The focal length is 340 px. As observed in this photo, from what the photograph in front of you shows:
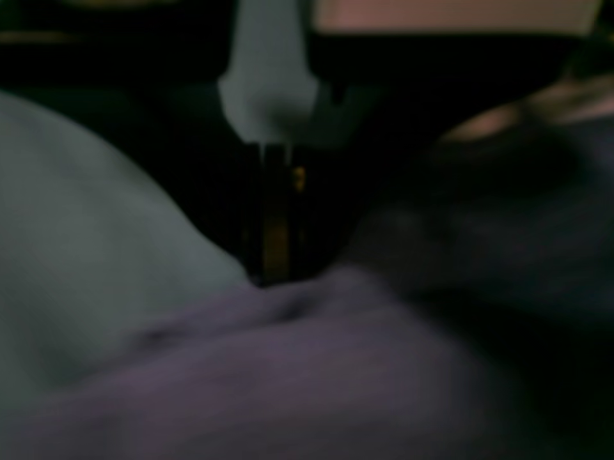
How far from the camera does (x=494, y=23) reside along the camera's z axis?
42mm

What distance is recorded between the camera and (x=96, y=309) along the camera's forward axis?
9.3 centimetres

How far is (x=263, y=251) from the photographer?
9.0 centimetres

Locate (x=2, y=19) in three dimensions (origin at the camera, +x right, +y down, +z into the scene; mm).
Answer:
(-35, -24, 36)

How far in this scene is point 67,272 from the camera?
90mm

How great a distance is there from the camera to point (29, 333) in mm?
86

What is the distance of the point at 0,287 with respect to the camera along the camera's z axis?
85 millimetres

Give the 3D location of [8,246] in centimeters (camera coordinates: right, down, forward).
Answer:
(-8.1, 0.5, 8.6)

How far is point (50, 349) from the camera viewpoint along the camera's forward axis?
3.47 inches

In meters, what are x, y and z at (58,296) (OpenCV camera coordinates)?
(-0.069, 0.019, 0.089)

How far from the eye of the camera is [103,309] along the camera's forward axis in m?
0.09

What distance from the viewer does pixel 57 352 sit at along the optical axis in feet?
0.29
